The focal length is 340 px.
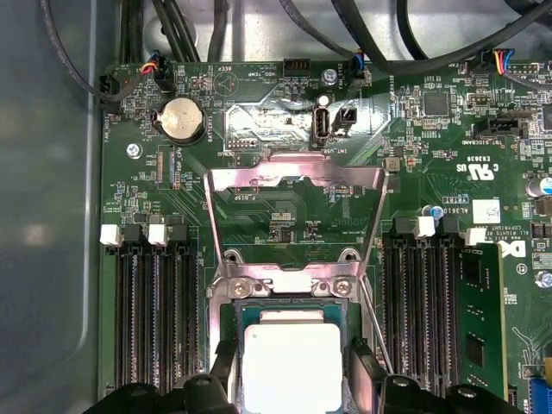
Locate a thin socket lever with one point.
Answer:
(376, 327)

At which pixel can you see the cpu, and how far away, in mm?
(291, 366), 148 mm

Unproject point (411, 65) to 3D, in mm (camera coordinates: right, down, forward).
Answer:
(64, -67, 157)

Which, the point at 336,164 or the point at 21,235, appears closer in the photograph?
the point at 21,235

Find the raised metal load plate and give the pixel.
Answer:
(297, 166)

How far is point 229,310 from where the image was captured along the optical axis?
15.9 cm

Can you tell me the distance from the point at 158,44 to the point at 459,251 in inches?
7.25

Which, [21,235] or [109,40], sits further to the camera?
[109,40]

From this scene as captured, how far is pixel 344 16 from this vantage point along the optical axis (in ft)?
0.403

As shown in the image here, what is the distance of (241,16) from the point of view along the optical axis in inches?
7.24

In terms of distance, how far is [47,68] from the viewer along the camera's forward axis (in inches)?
5.11

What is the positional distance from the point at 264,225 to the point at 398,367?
0.090 meters

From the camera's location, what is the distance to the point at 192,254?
0.160m

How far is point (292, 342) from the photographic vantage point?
14.9 centimetres

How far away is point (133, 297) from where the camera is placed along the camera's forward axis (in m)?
0.158

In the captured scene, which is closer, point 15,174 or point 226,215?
point 15,174

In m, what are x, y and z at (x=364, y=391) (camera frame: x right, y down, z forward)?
(0.032, 0.064, 0.121)

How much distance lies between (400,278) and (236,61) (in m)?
0.138

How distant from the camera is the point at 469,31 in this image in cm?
18.1

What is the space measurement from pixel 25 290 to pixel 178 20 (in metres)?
0.145
